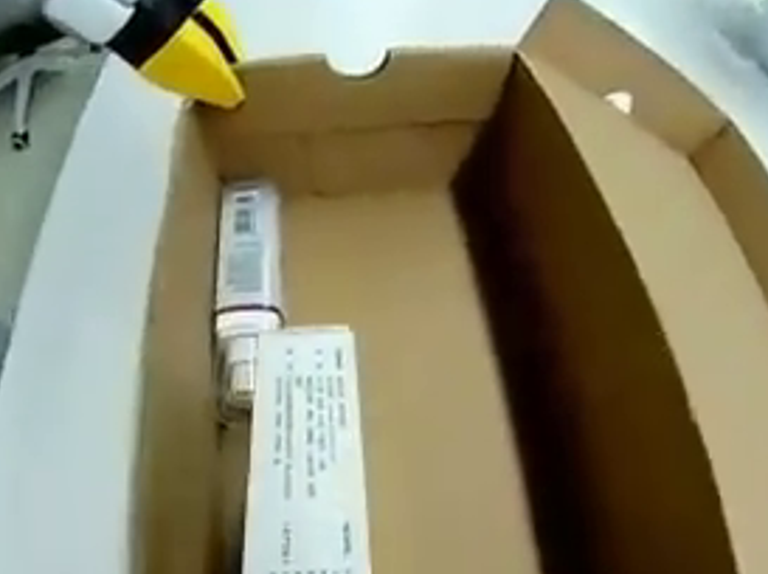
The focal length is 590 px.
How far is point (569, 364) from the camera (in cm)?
21.6
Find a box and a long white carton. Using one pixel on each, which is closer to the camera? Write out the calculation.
Box: at (637, 465), depth ≈ 16.9 cm
Long white carton: at (308, 558), depth ≈ 12.2 cm
Depths: 12.2 < 16.9
Answer: long white carton
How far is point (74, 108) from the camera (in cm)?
168.4
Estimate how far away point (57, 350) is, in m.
0.28
